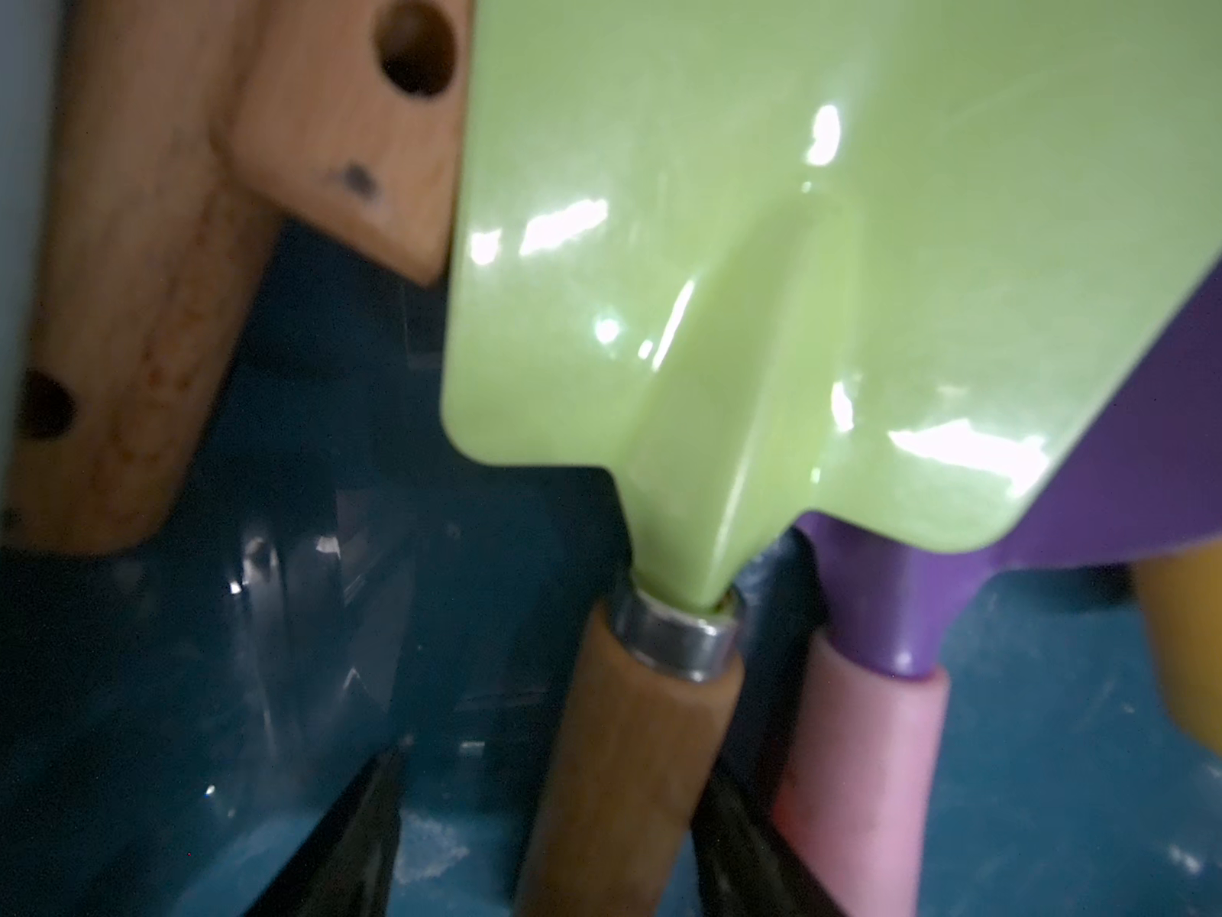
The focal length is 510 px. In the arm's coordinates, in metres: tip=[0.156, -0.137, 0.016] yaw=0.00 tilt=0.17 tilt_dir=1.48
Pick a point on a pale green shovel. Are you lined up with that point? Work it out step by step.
Pale green shovel: at (795, 238)
Where the gripper would land: (553, 724)
Error right in the image ≈ 0.023 m
Error up in the image ≈ 0.080 m
Image right, in the arm's axes = (cos(yaw), sin(yaw)) = (cos(0.00), sin(0.00)) = (1.000, 0.000)
Image up, in the arm's axes = (-sin(yaw), cos(yaw)) = (0.000, 1.000)
Move = error right × image right + error up × image up = 0.023 × (1.000, 0.000) + 0.080 × (0.000, 1.000) = (0.023, 0.080) m
Goal = tip + move = (0.156, -0.137) + (0.023, 0.080) = (0.179, -0.057) m
Length of the move = √(0.023² + 0.080²) = 0.083 m
Lined up (within 0.02 m)? 0.083 ≥ 0.02, so no
